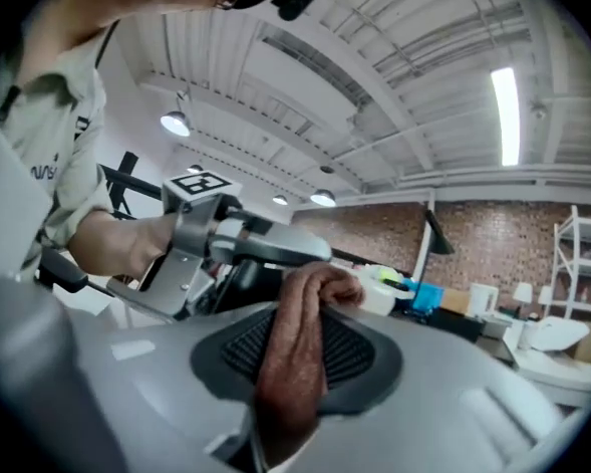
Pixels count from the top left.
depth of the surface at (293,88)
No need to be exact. 1.4 metres
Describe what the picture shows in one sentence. A fisheye view shows a gripper holding a reddish-brown cloth, with a person in a light shirt operating another grey device at the left and a brick-walled room with shelves and lamps behind.
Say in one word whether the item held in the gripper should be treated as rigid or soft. Soft
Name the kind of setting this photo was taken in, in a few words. Indoor workshop or lab
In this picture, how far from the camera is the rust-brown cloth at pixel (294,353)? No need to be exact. 0.1 metres
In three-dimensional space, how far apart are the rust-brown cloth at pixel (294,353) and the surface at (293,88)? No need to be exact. 2.3 metres
